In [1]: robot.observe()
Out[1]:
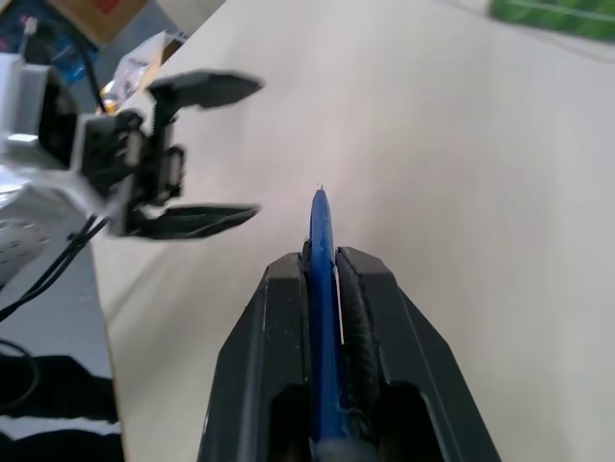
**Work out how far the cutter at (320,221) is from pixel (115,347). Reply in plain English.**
The segment joining the cutter at (320,221) and pixel (115,347) has a length of 30 cm.

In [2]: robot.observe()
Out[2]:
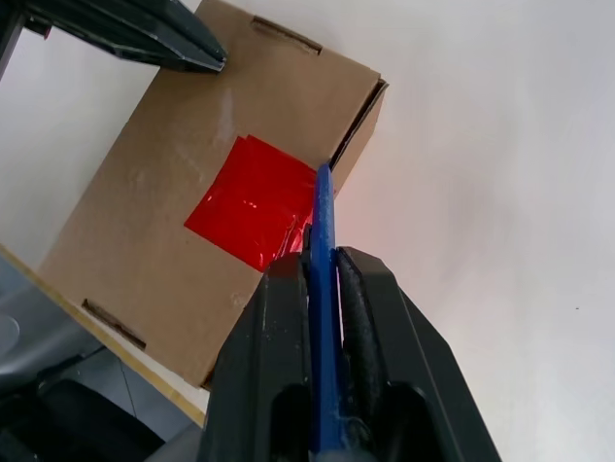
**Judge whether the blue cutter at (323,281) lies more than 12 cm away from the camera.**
no

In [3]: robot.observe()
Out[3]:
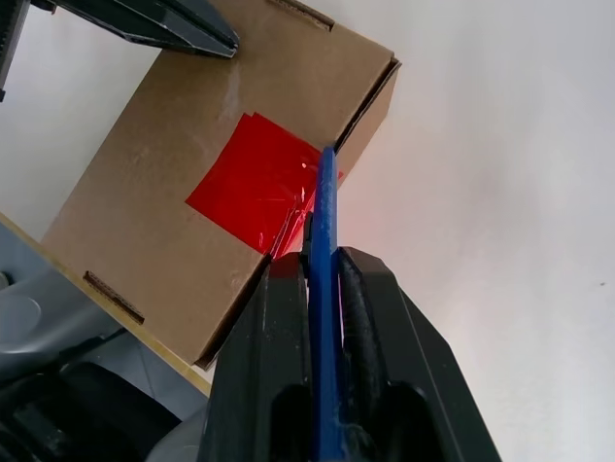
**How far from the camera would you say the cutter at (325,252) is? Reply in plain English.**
The distance from the camera to the cutter at (325,252) comes out to 9 cm.

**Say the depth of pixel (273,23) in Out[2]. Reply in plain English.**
Looking through the camera, pixel (273,23) in Out[2] is about 14 cm away.

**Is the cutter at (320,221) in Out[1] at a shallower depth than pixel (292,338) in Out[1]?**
no

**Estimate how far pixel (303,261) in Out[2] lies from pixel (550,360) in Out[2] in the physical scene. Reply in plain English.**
Pixel (550,360) in Out[2] and pixel (303,261) in Out[2] are 15 cm apart.

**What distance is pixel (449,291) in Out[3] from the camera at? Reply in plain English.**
Pixel (449,291) in Out[3] appears at a camera distance of 18 cm.

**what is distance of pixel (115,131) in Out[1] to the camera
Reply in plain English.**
Seen from the camera, pixel (115,131) in Out[1] lies at a depth of 20 cm.

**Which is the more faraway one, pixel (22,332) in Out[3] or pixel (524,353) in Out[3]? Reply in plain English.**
Comparing pixel (524,353) in Out[3] and pixel (22,332) in Out[3], the more distant object is pixel (22,332) in Out[3].

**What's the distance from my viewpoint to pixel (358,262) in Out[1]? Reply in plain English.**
Pixel (358,262) in Out[1] appears at a camera distance of 8 cm.

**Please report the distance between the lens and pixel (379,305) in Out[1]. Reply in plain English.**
The distance from the camera to pixel (379,305) in Out[1] is 7 cm.

